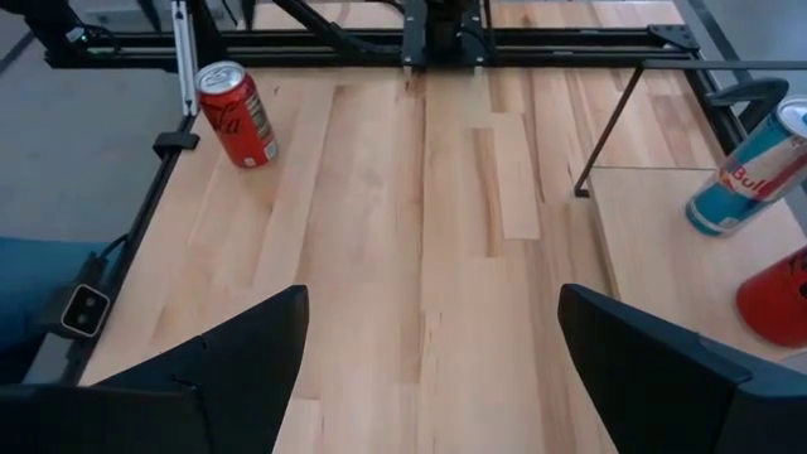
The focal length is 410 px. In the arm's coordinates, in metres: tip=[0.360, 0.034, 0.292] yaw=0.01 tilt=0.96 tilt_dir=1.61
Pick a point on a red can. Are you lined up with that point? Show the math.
Red can: pixel (231, 102)
Spot straight below the gripper: (424, 444)
Error right in the picture ≈ -0.206 m
Error up in the picture ≈ 0.322 m
Picture right, in the arm's axes = (cos(yaw), sin(yaw)) = (cos(0.01), sin(0.01)) = (1.000, 0.010)
Picture up, in the arm's axes = (-sin(yaw), cos(yaw)) = (-0.010, 1.000)
Move = error right · picture right + error up · picture up = -0.206 · (1.000, 0.010) + 0.322 · (-0.010, 1.000) = (-0.209, 0.320) m
Goal = tip + move = (0.360, 0.034) + (-0.209, 0.320) = (0.151, 0.354) m
Length of the move = √((-0.209)² + 0.320²) = 0.382 m
Lined up (within 0.02 m)? 0.382 ≥ 0.02, so no
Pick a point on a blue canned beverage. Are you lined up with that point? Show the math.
Blue canned beverage: pixel (763, 169)
Spot straight below the gripper: (424, 444)
Error right in the picture ≈ 0.283 m
Error up in the picture ≈ 0.185 m
Picture right, in the arm's axes = (cos(yaw), sin(yaw)) = (cos(0.01), sin(0.01)) = (1.000, 0.010)
Picture up, in the arm's axes = (-sin(yaw), cos(yaw)) = (-0.010, 1.000)
Move = error right · picture right + error up · picture up = 0.283 · (1.000, 0.010) + 0.185 · (-0.010, 1.000) = (0.281, 0.188) m
Goal = tip + move = (0.360, 0.034) + (0.281, 0.188) = (0.641, 0.222) m
Length of the move = √(0.281² + 0.188²) = 0.338 m
Lined up (within 0.02 m)? 0.338 ≥ 0.02, so no
